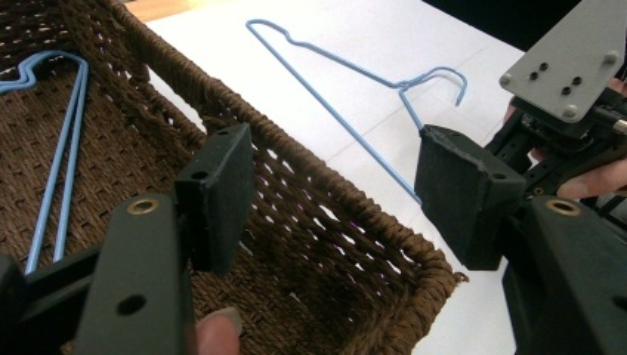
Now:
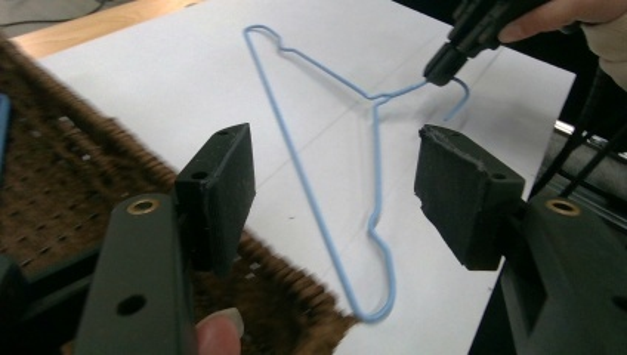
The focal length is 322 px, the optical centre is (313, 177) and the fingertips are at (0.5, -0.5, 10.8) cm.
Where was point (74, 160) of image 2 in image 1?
[144, 126]
